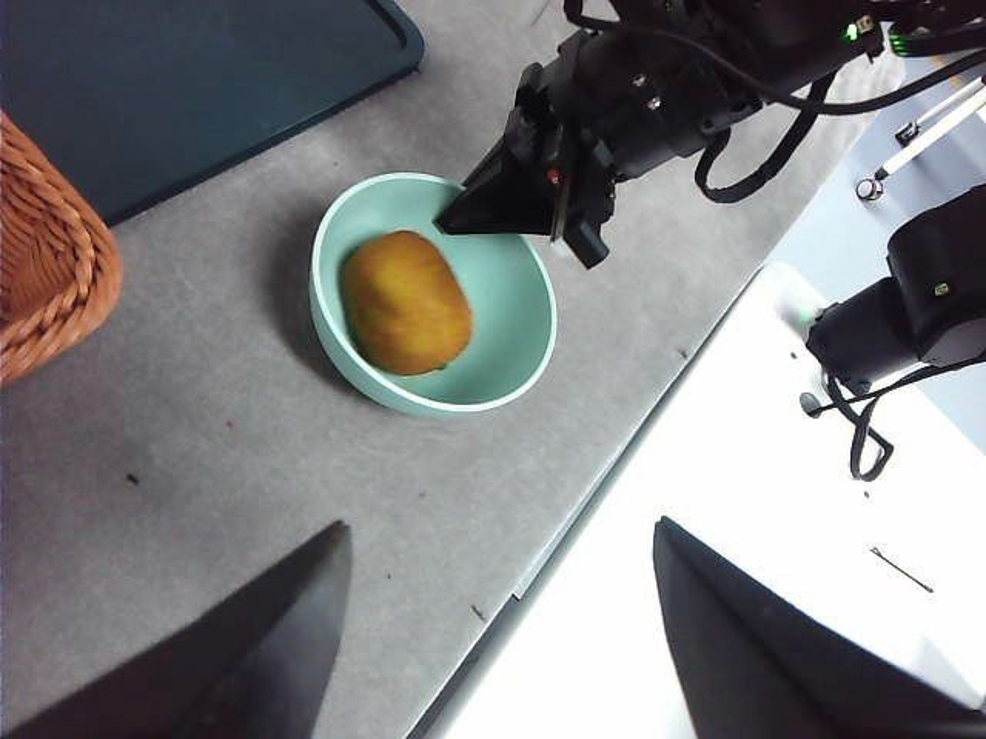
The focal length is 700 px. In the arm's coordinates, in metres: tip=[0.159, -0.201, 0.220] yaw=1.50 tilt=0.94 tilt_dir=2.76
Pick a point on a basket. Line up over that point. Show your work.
Basket: at (59, 257)
Spot straight below the gripper: (311, 673)
Error right in the picture ≈ -0.117 m
Error up in the picture ≈ 0.124 m
Picture right, in the arm's axes = (cos(yaw), sin(yaw)) = (cos(1.50), sin(1.50)) = (0.071, 0.997)
Picture up, in the arm's axes = (-sin(yaw), cos(yaw)) = (-0.997, 0.071)
Move = error right * picture right + error up * picture up = -0.117 * (0.071, 0.997) + 0.124 * (-0.997, 0.071) = (-0.132, -0.108) m
New position = tip + move = (0.159, -0.201) + (-0.132, -0.108) = (0.027, -0.309) m
Distance to move = sqrt((-0.132)^2 + (-0.108)^2) = 0.171 m
Lined up before moving (within 0.02 m)? 0.171 >= 0.02, so no
